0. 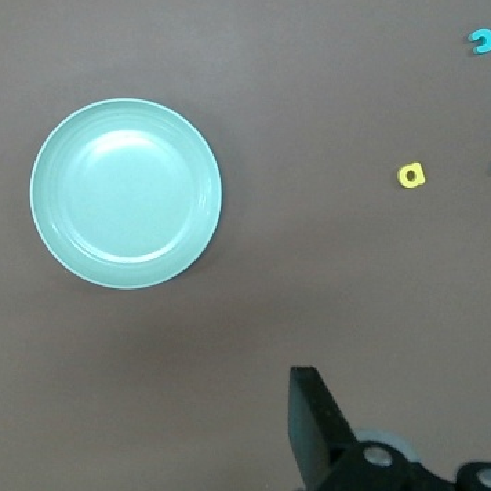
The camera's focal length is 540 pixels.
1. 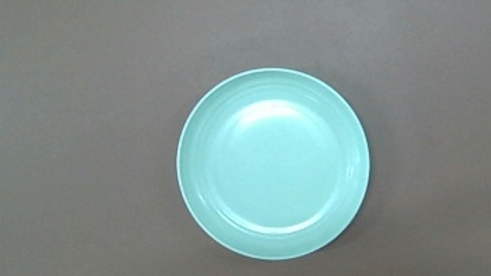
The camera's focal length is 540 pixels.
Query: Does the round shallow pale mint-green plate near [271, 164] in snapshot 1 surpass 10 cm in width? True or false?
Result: True.
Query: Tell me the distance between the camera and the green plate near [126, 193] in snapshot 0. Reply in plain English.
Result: Maybe 56.8 cm.
